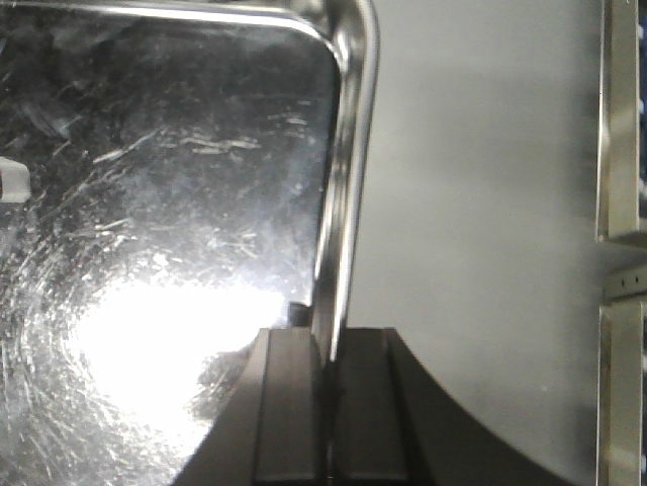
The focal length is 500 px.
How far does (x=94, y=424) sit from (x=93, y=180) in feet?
0.243

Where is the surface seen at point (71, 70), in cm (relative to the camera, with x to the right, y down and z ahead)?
(-8.2, -5.1, 16.4)

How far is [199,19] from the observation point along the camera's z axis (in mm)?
167

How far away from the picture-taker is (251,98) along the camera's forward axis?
164mm

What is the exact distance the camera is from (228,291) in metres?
0.156

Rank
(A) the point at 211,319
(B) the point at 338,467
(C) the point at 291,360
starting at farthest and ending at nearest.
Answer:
(A) the point at 211,319
(C) the point at 291,360
(B) the point at 338,467

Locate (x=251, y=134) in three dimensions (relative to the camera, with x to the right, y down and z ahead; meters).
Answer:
(-0.023, -0.030, 0.162)

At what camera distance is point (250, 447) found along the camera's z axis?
7.4cm

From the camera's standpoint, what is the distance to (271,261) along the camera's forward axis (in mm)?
155

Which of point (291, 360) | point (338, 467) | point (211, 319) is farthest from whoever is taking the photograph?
point (211, 319)

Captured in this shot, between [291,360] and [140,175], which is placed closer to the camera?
[291,360]

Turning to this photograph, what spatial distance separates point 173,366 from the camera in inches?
6.01

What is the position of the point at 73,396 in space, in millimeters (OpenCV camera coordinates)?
(-74, 51, 149)

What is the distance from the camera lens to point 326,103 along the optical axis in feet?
0.531

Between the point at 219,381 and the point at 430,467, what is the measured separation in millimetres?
94

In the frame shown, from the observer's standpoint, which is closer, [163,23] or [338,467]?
[338,467]

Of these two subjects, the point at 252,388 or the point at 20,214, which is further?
the point at 20,214

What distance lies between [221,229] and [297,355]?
0.071 m

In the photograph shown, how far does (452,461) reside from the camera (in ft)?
0.217

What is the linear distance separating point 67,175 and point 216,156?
0.156ft

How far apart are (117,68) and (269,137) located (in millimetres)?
55

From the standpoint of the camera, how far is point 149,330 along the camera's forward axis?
154mm

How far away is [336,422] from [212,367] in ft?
0.239
